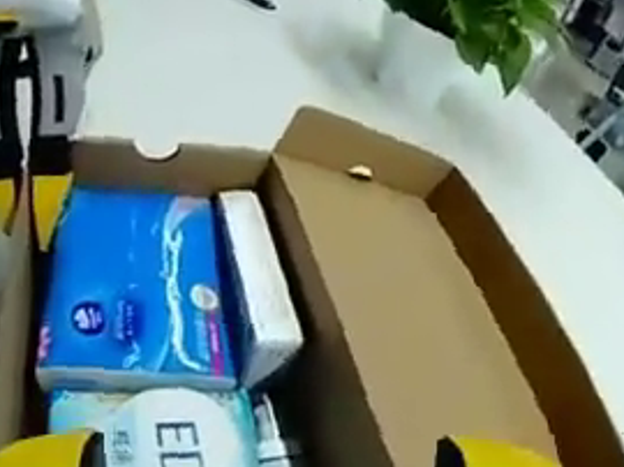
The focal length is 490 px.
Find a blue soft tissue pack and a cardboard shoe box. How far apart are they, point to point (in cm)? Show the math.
Blue soft tissue pack: at (135, 315), depth ≈ 23.4 cm
Cardboard shoe box: at (437, 341), depth ≈ 25.7 cm
Gap across the image ≈ 16.4 cm
Depth gap = 25.7 - 23.4 = 2.3 cm
Distance = sqrt(gap across the image^2 + depth gap^2) = sqrt(16.4^2 + 2.3^2) = 16.6 cm
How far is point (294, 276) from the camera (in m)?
0.272
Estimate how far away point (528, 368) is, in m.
0.274
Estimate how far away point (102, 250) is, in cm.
26.0
